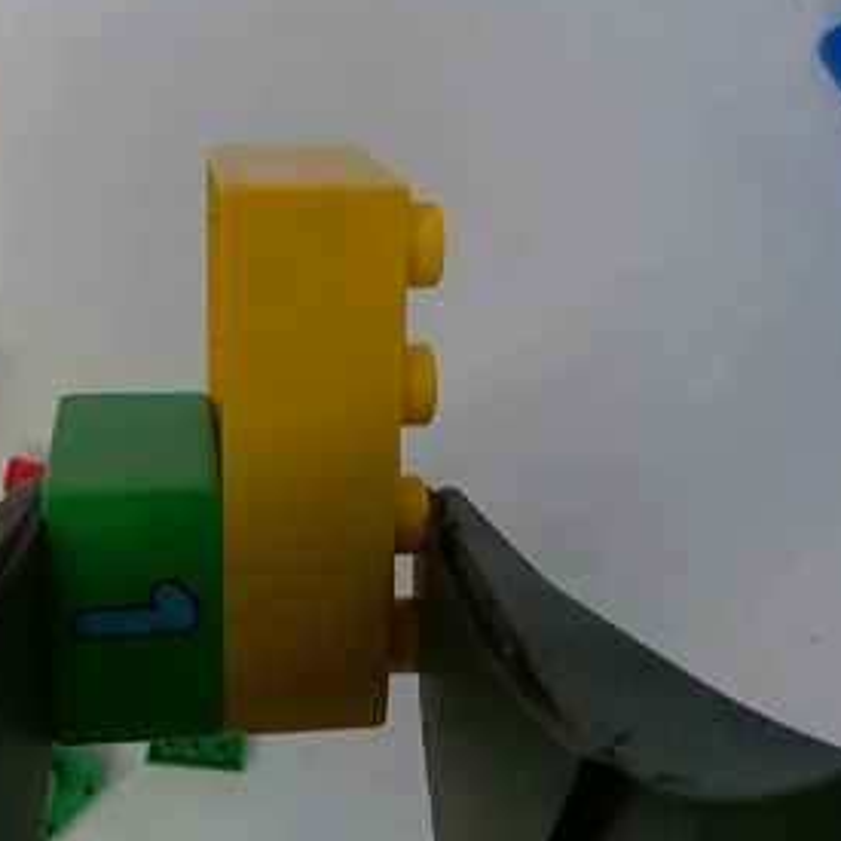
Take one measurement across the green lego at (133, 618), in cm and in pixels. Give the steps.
Actual size ≈ 4.2 cm
Endpoints: (128, 394), (137, 740)
Size in pixels = √((137 − 128)² + (740 − 394)²) = 346 px
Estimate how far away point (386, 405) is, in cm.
12.7
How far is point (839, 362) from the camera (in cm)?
44.3
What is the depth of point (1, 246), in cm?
41.7
